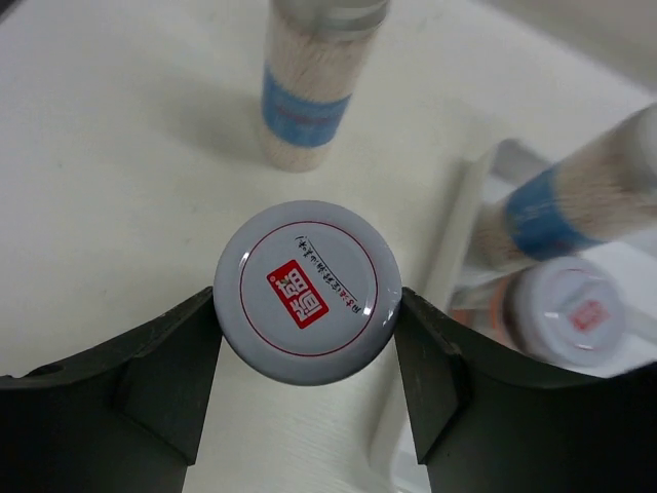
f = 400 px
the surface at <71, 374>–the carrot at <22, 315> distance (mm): carrot not found
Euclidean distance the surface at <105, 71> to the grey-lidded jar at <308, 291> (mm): 290
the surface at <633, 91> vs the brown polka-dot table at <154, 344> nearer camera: not in this picture
